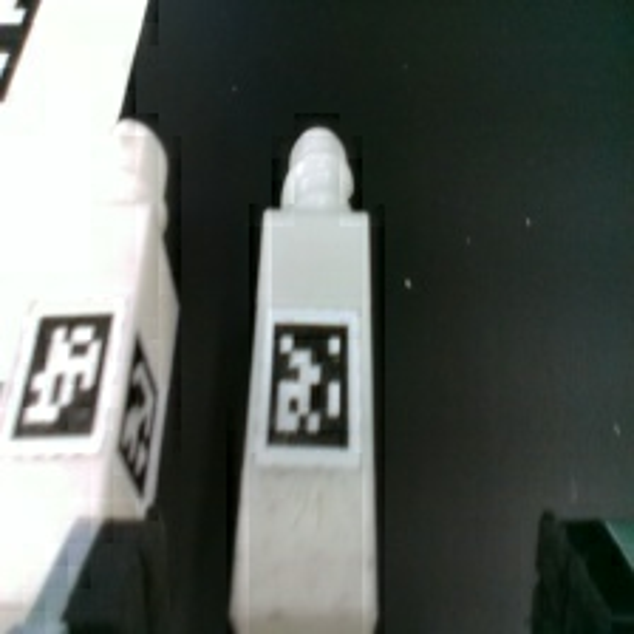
more distant of pixel [273, 397] / pixel [499, 275] - Pixel [499, 275]
pixel [100, 485] depth from viewpoint - 10.5 cm
larger camera distance pixel [26, 159] or pixel [343, 179] - Pixel [26, 159]
camera depth of pixel [43, 491] - 10.3 cm
measured depth of pixel [508, 199] - 17.3 cm
pixel [343, 179] to pixel [43, 491] dist - 9.7 cm
